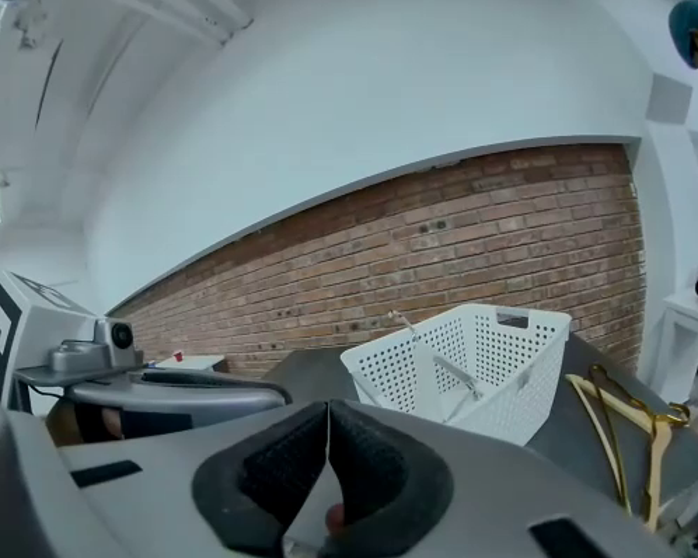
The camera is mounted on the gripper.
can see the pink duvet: no
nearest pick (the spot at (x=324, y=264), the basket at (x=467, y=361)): basket at (x=467, y=361)
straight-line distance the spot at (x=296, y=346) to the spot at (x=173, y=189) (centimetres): 127.0
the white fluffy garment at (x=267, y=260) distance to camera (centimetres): not in this picture
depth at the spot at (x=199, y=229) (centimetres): 102.3
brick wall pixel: (x=447, y=272)
